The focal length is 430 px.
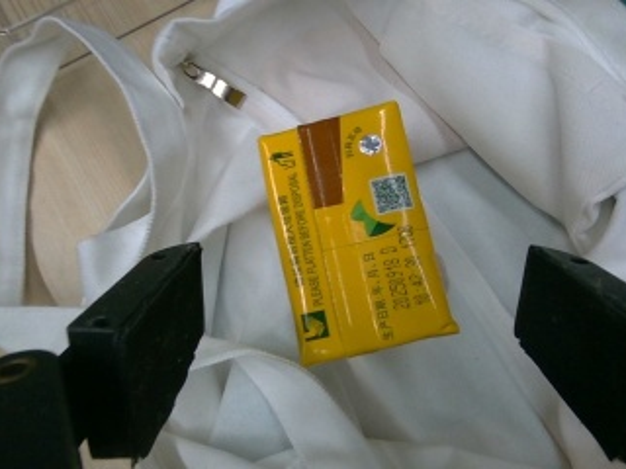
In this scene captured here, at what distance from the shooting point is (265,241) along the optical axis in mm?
206

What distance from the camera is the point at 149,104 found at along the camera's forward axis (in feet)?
0.555

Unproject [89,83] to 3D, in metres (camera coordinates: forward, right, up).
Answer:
(0.242, -0.127, 0.086)

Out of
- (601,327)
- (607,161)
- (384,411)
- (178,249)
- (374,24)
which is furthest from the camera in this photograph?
(374,24)

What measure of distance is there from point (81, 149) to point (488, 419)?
0.250 metres

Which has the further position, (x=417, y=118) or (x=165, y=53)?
(x=417, y=118)

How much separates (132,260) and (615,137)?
7.77 inches

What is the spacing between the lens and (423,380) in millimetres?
202

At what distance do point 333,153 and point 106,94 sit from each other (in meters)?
0.185

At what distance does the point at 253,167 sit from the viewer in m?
0.193

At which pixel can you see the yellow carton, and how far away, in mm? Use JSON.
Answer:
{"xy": [353, 229], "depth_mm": 109}

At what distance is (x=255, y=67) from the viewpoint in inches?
8.55

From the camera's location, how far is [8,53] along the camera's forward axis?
21.0 centimetres

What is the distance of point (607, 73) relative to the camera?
0.173 metres

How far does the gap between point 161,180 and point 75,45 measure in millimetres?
143

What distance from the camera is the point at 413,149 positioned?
21.7 centimetres

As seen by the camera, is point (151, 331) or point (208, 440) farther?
point (208, 440)

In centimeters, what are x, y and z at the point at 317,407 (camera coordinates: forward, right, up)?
(16.3, 0.2, -6.6)
